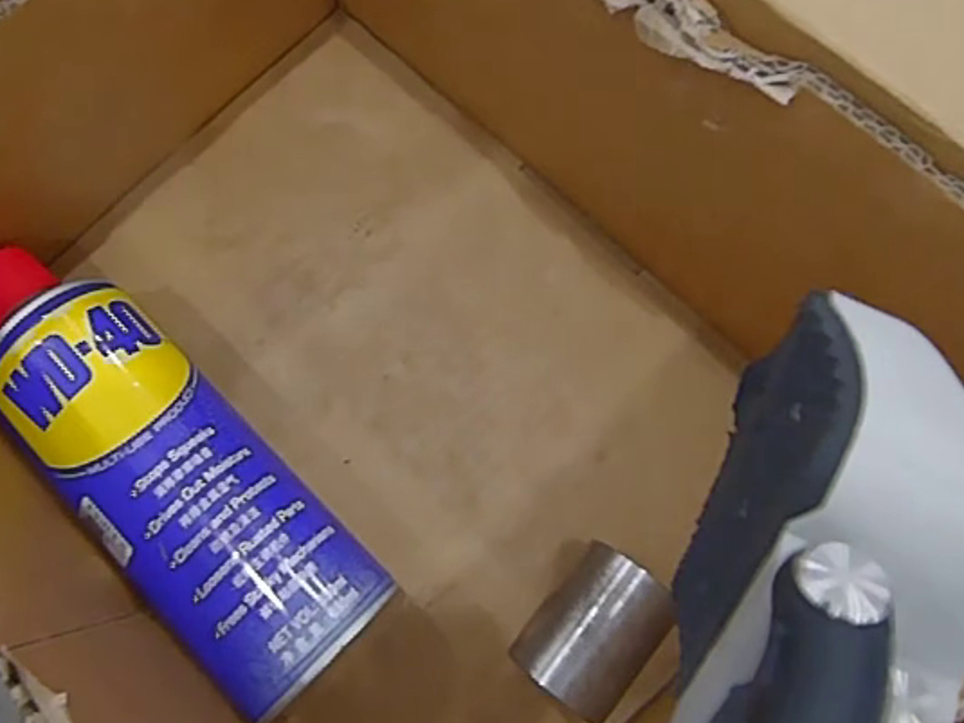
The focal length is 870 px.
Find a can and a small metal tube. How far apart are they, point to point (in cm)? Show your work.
Can: at (179, 496), depth ≈ 27.3 cm
Small metal tube: at (586, 642), depth ≈ 27.9 cm
Offset in the image plane ≈ 14.0 cm
Depth offset = 27.9 - 27.3 = 0.6 cm
Distance = sqrt(offset in the image plane^2 + depth offset^2) = sqrt(14.0^2 + 0.6^2) = 14.0 cm
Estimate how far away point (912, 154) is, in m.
0.189
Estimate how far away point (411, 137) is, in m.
0.363
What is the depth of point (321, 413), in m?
0.340
